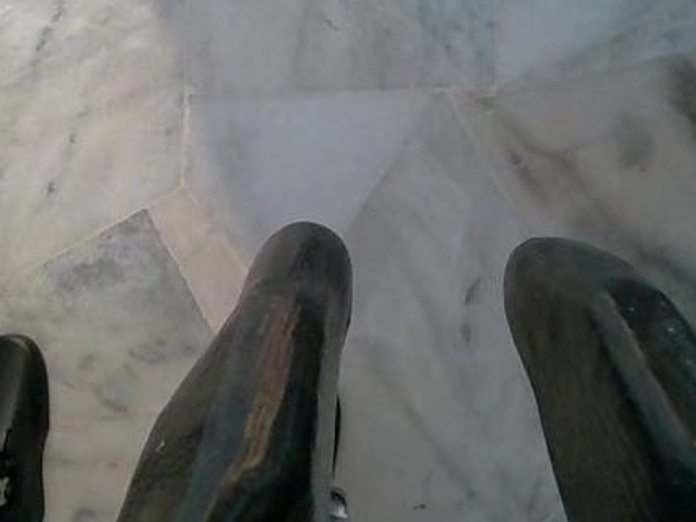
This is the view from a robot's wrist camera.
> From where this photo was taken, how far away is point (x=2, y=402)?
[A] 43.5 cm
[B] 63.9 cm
[B] 63.9 cm
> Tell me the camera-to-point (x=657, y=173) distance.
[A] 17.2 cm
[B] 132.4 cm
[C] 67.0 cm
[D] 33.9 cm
[C] 67.0 cm
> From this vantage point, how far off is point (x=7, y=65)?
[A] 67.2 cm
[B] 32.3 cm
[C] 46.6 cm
[A] 67.2 cm
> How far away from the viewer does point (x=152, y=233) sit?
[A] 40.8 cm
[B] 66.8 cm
[B] 66.8 cm
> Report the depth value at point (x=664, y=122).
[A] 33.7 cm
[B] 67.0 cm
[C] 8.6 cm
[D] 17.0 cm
[B] 67.0 cm
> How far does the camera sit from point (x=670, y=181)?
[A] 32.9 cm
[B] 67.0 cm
[B] 67.0 cm
